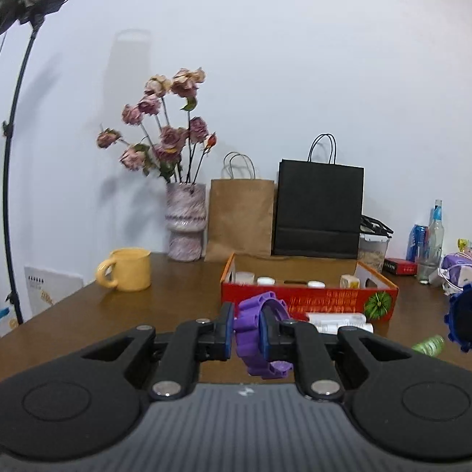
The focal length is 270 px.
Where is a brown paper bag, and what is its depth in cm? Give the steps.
Pixel: (239, 203)
Endpoints: (208, 208), (272, 212)
Size in the image = sqrt((272 - 208)^2 + (212 - 208)^2) = 64 px
Real size: about 20.7 cm
Depth = focal length * real size / size in the image = 270 * 20.7 / 64 = 87.3 cm
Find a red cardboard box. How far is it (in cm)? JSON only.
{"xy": [374, 298], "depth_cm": 45.0}
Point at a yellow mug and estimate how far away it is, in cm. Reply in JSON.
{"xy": [128, 263], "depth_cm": 53.7}
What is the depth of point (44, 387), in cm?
4.7
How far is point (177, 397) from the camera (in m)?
0.06
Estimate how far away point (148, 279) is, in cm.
58.1
